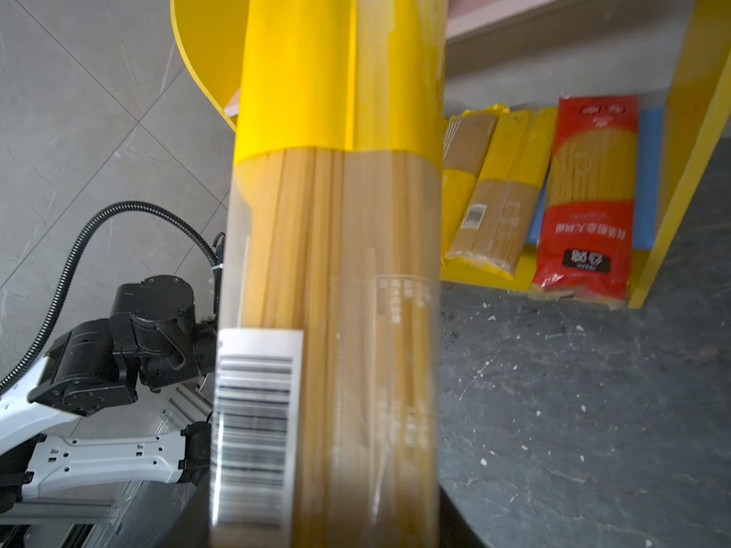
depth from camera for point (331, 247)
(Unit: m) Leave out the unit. 0.07
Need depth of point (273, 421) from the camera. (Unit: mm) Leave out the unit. 60
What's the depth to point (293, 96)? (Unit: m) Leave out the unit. 0.08
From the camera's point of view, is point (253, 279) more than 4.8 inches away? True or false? false
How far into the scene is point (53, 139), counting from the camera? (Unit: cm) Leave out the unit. 51
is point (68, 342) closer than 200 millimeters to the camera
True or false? false
